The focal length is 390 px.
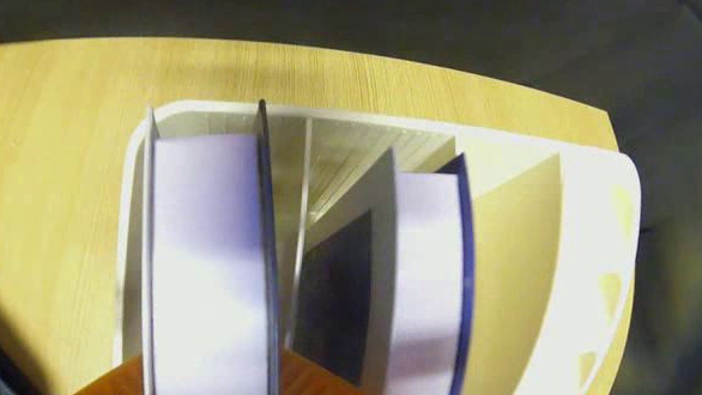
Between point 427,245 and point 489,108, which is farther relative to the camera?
point 489,108

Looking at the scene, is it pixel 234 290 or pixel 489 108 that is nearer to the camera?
pixel 234 290

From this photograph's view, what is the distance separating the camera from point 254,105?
0.157 meters

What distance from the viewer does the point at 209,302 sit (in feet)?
0.344

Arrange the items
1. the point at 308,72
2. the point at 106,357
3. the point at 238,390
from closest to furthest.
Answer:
the point at 238,390
the point at 106,357
the point at 308,72

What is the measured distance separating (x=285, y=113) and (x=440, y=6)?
239 mm

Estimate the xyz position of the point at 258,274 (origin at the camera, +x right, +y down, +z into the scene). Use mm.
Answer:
(-27, 27, 113)

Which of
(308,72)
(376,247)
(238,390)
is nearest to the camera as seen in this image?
(238,390)

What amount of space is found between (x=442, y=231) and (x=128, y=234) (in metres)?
0.127

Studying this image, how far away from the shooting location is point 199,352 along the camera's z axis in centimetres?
9.8

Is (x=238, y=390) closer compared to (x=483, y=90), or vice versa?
(x=238, y=390)

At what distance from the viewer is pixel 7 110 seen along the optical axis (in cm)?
28.3

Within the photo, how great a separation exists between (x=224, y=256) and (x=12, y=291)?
309mm

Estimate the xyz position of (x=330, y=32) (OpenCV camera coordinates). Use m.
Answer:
(-0.009, -0.190, 0.366)

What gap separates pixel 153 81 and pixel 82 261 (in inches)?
8.90

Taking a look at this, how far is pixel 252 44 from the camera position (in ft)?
1.282

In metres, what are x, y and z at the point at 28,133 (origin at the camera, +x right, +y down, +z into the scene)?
(-0.327, -0.078, 0.288)

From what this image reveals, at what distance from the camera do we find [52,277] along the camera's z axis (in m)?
0.265

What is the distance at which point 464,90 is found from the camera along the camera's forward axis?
47.4cm

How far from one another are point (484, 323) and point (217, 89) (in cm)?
37.7

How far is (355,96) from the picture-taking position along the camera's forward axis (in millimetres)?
416

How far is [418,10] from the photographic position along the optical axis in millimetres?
315

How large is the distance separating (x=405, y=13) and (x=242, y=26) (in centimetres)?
16.6
